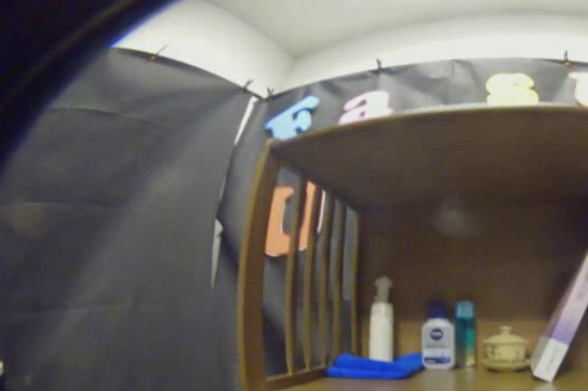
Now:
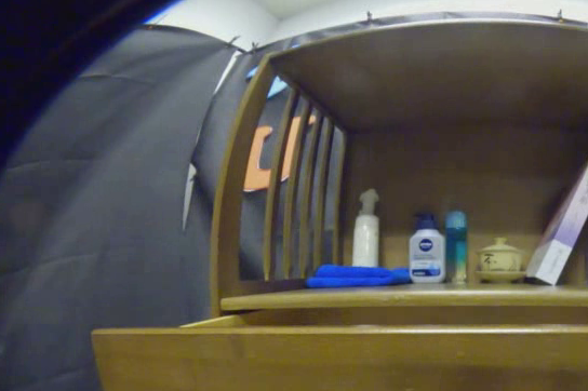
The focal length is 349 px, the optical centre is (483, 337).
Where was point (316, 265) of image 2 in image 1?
[335, 350]
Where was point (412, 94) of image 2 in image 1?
[415, 182]
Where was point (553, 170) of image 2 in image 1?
[557, 251]
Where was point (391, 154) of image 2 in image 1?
[403, 239]
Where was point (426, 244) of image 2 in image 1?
[437, 333]
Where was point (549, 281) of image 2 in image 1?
[547, 378]
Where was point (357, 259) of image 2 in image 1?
[373, 346]
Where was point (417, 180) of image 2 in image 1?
[428, 262]
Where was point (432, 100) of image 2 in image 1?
[436, 187]
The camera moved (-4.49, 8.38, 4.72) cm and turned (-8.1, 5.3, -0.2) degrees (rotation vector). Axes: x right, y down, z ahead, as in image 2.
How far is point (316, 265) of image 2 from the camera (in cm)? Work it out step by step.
Match in image 1: (335, 350)
Lens distortion: too large to triangulate
Depth by eye ≈ 50.4 cm
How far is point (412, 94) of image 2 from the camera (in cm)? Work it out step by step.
Match in image 1: (415, 182)
Lens distortion: too large to triangulate
Depth by eye ≈ 42.3 cm
